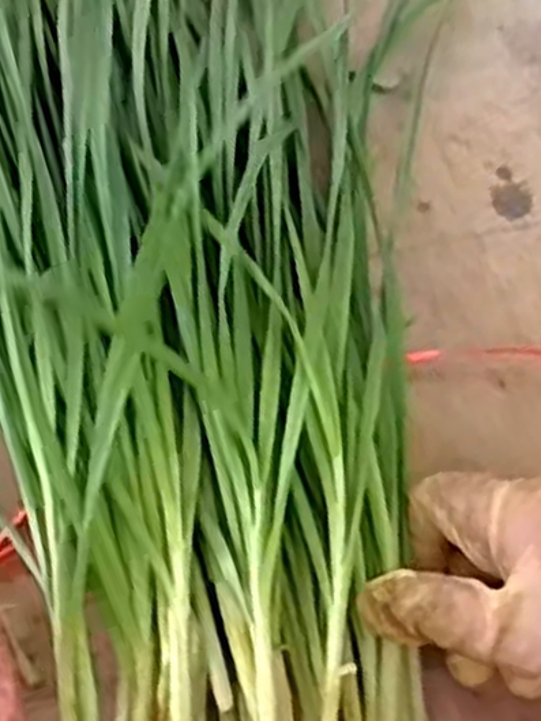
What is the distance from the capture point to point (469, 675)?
0.35 m

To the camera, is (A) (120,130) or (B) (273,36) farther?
(B) (273,36)

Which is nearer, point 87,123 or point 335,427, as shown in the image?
point 335,427

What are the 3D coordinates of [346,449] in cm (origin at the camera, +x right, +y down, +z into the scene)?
(2.6, 3.1, 36.2)

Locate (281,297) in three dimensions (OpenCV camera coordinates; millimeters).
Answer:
(4, -22, 384)

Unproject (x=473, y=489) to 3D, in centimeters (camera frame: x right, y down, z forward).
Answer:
(6.7, 4.3, 34.5)

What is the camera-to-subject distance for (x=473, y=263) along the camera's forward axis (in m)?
0.45

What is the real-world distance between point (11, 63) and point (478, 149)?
21.0 centimetres

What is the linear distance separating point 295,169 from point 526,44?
0.16 meters

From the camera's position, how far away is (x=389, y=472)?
0.37 meters

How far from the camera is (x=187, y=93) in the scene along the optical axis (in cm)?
44.2

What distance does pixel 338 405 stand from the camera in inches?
14.43

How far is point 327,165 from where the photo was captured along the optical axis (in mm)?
440

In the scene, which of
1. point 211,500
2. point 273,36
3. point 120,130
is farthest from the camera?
point 273,36

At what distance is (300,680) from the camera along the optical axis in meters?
0.34

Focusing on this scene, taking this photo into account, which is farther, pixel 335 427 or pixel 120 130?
pixel 120 130

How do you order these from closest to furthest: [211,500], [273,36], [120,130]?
[211,500] < [120,130] < [273,36]

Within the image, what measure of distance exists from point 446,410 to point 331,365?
0.07 meters

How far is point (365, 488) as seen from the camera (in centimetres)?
36.2

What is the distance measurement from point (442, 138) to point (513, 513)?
0.700ft

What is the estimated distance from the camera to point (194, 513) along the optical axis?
0.36 m

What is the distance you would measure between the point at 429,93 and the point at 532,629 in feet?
0.90

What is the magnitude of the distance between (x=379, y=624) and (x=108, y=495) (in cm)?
10.1
